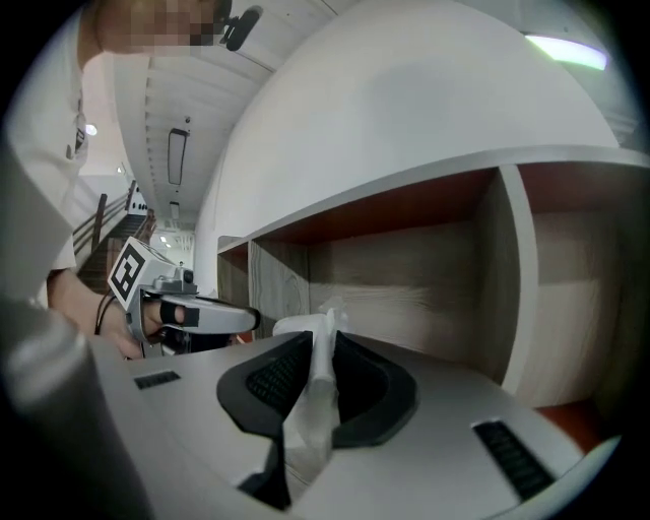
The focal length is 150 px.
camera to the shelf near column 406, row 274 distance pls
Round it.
21 cm
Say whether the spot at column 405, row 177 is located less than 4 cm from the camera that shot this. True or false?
False
